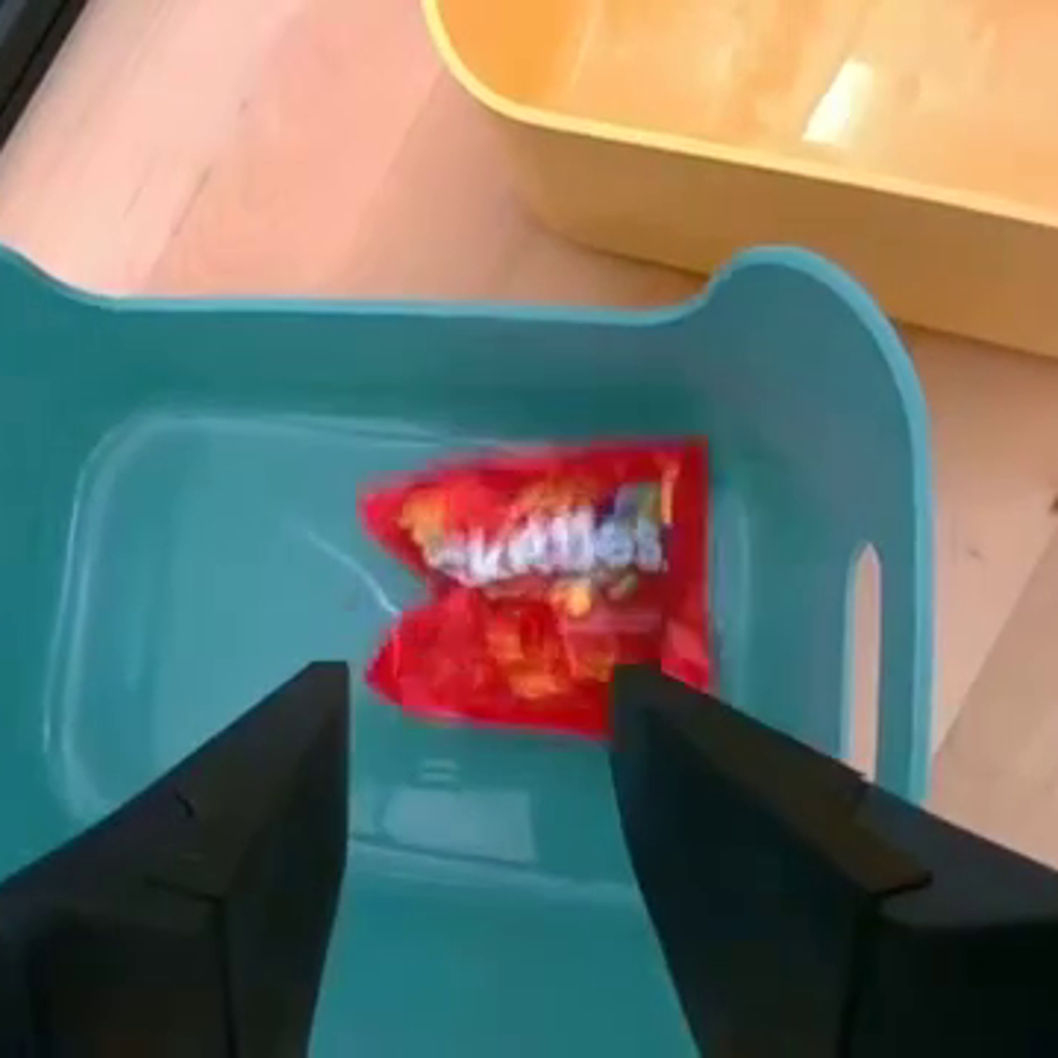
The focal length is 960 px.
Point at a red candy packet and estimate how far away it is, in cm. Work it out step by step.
Location: (551, 539)
Opposite edges: (533, 449), (543, 728)
Apparent size = sqrt((543 - 533)^2 + (728 - 449)^2) = 279 px
Real size ≈ 6.7 cm
Distance from the camera = focal length * real size / apparent size = 960 * 6.7 / 279 = 23.1 cm
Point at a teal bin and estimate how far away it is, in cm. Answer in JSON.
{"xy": [130, 445], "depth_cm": 26.0}
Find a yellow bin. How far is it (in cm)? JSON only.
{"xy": [1053, 160], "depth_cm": 22.7}
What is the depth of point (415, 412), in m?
0.243
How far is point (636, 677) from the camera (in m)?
0.099
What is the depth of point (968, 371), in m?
0.226
